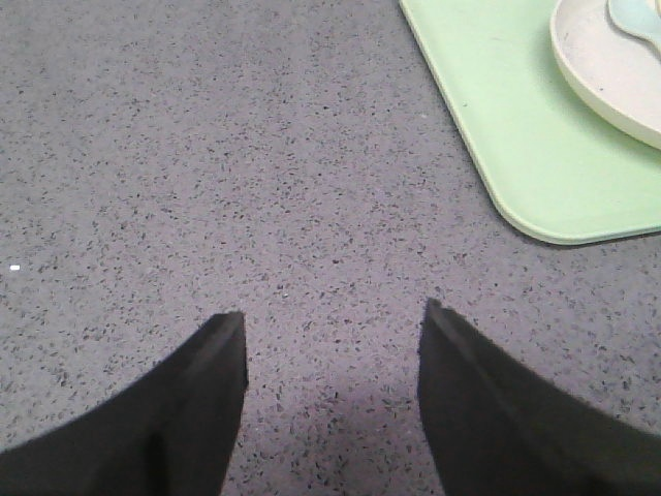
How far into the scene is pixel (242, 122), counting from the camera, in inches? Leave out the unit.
13
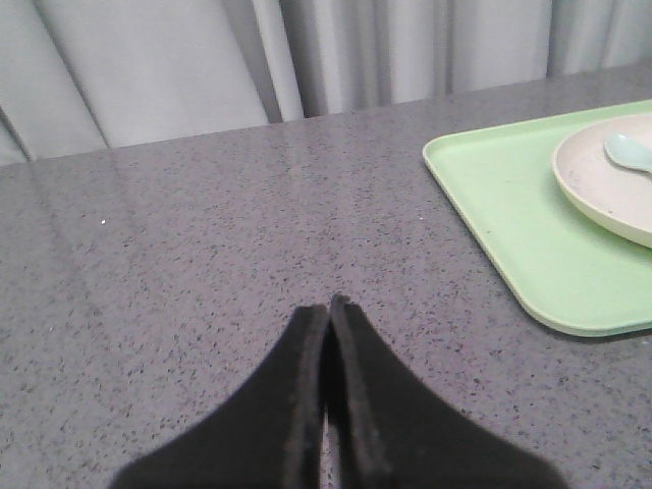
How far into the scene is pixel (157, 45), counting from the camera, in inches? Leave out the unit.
21
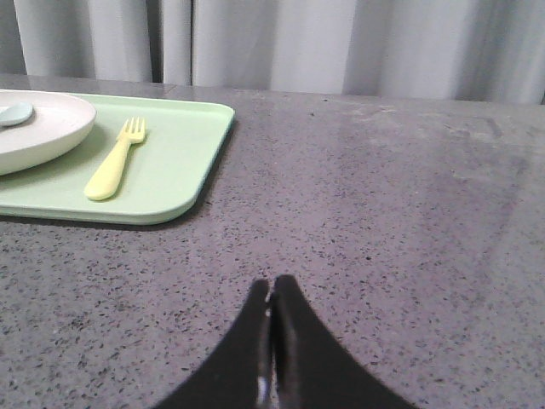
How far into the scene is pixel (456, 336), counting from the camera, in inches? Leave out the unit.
8
